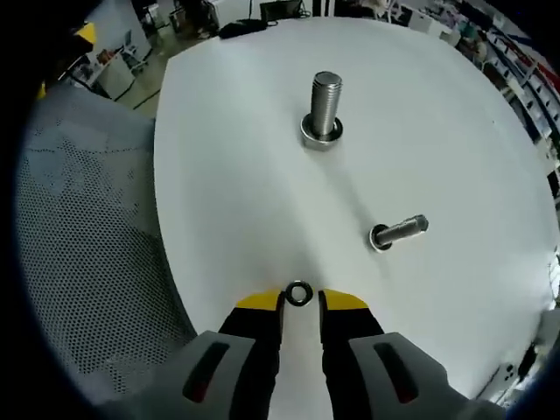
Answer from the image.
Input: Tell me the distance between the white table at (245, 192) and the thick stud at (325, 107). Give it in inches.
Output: 3.5 inches
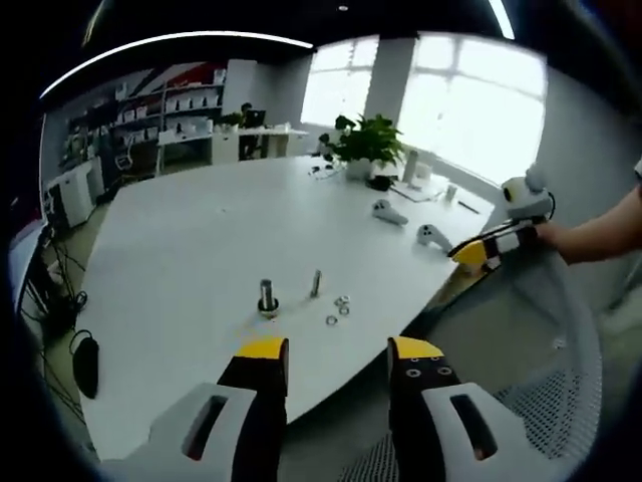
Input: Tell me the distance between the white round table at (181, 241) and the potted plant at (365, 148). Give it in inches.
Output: 33.9 inches
